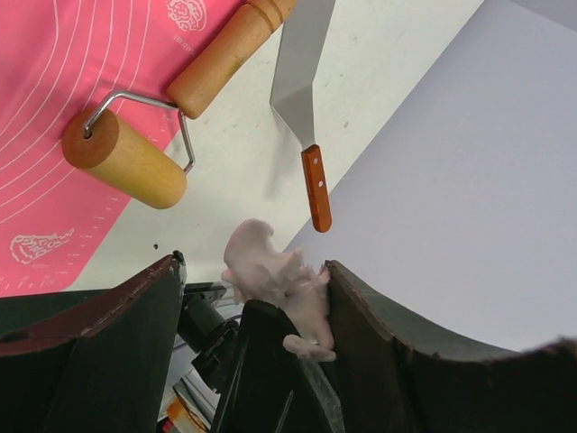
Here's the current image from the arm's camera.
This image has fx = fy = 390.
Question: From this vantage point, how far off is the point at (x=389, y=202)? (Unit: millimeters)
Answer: Around 796 mm.

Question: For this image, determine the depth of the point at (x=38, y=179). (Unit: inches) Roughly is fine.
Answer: The camera is 9 in from the point at (x=38, y=179).

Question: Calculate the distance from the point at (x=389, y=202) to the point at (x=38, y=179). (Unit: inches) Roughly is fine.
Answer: 26 in or so.

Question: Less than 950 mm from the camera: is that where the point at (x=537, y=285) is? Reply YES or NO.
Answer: YES

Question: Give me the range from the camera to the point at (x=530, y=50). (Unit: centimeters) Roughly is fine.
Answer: About 76 cm.

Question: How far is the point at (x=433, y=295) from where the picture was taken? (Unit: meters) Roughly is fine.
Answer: I'd estimate 0.75 m.

